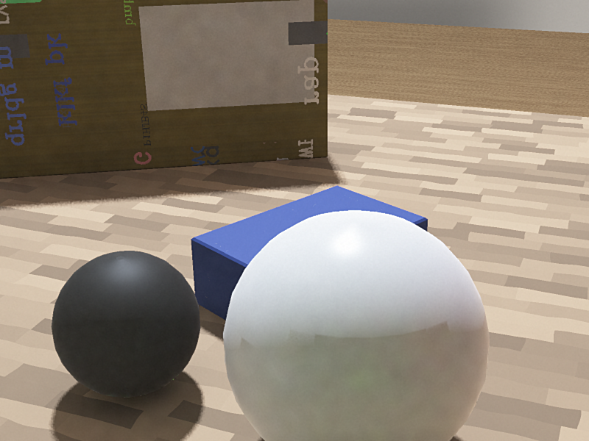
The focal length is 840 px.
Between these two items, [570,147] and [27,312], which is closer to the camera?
[27,312]

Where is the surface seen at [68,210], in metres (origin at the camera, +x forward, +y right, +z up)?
(0.382, -0.103, 0.005)

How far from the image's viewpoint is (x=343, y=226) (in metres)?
0.20

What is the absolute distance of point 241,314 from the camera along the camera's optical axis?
0.20 meters

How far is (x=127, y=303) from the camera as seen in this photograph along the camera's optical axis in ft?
0.75

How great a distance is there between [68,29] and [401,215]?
19.4 cm

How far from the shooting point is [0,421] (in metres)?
0.24

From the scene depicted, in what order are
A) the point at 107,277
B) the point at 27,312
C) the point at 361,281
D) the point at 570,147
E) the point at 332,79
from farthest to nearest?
the point at 332,79 → the point at 570,147 → the point at 27,312 → the point at 107,277 → the point at 361,281

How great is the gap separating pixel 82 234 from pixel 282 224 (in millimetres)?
104

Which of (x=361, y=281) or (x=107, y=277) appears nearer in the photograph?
(x=361, y=281)

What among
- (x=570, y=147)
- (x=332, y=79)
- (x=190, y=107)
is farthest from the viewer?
(x=332, y=79)

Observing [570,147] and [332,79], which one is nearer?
[570,147]

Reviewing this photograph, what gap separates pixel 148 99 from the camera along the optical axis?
1.364 feet

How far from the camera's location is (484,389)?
0.25m

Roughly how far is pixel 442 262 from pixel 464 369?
0.03 m

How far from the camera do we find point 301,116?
43.1 cm

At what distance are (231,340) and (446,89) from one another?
3.40m

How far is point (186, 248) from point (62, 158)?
0.375 ft

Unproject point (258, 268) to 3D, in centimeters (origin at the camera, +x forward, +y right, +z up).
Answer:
(20.1, -0.9, -1.2)

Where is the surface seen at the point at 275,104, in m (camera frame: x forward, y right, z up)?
(0.427, -0.010, 0.059)

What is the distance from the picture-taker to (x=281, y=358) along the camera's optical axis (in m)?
0.18

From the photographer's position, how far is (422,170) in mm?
423

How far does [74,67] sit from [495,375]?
25.4 cm
